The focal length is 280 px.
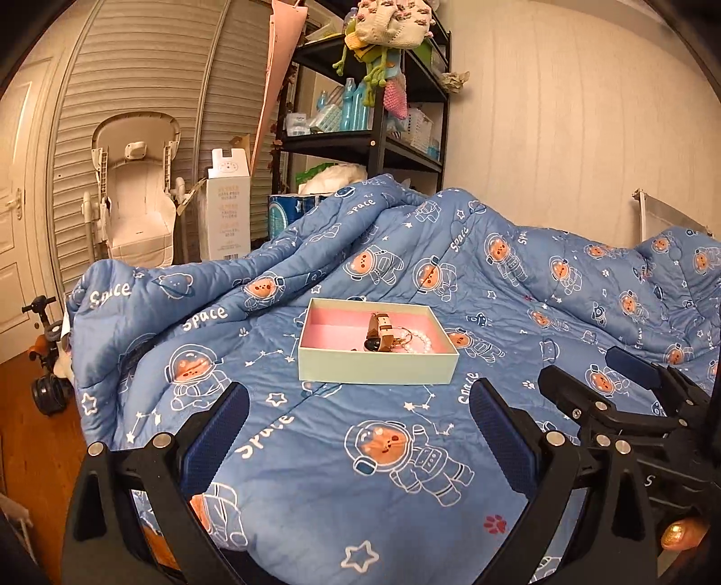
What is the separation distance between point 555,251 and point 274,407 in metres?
0.726

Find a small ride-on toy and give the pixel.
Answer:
[45,360]

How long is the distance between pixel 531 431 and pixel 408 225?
51.5 cm

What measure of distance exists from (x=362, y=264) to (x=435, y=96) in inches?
52.12

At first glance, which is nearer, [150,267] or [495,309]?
[495,309]

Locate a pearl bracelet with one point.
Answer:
[421, 343]

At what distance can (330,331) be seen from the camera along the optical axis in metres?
0.449

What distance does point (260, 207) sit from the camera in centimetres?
175.6

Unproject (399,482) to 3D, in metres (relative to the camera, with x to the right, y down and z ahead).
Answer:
(0.035, 0.158, 0.204)

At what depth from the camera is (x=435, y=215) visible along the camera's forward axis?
567 millimetres

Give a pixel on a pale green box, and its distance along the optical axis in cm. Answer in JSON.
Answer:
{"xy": [377, 367], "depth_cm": 32.7}

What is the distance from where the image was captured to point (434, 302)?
55.7cm

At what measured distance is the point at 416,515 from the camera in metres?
0.170

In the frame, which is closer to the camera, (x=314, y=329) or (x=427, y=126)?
(x=314, y=329)

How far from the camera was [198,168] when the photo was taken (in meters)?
1.244

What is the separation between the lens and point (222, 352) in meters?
0.334

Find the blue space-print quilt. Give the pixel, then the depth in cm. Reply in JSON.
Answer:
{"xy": [405, 450], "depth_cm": 24.1}

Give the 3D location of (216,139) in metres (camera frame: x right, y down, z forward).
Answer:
(-0.852, -0.973, 1.272)

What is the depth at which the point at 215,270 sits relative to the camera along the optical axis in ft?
1.308

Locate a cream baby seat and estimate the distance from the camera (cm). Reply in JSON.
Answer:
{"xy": [134, 202], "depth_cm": 93.9}

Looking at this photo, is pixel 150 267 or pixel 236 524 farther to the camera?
pixel 150 267

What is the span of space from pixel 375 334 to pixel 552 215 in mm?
1358

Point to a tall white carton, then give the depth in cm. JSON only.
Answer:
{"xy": [228, 211], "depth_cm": 61.5}
